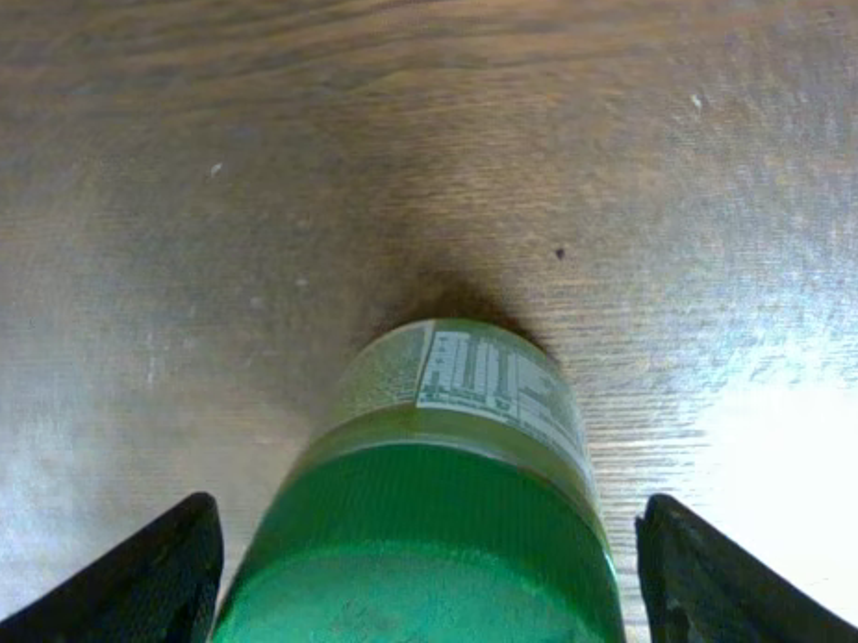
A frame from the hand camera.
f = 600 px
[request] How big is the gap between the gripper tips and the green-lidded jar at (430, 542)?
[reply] The fingertips are 1.2 centimeters from the green-lidded jar at (430, 542).
